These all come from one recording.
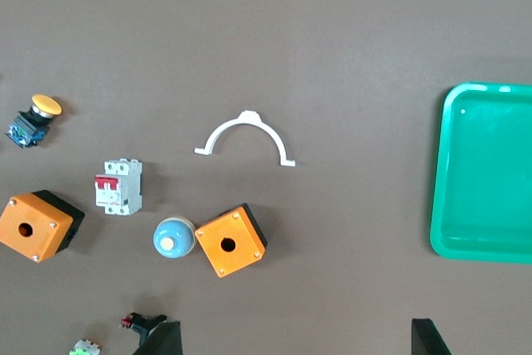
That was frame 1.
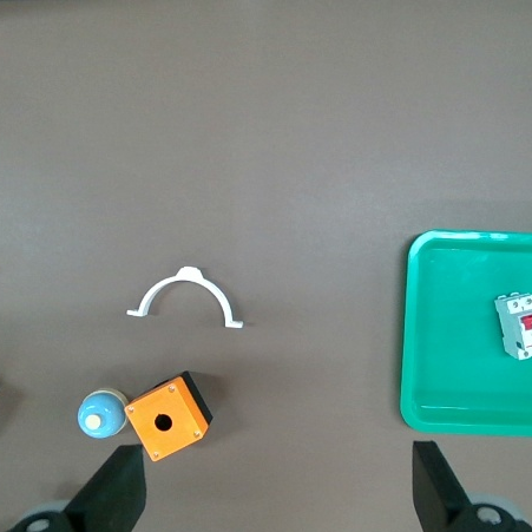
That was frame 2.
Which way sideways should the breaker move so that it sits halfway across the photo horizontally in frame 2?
left
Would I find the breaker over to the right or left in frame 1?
left
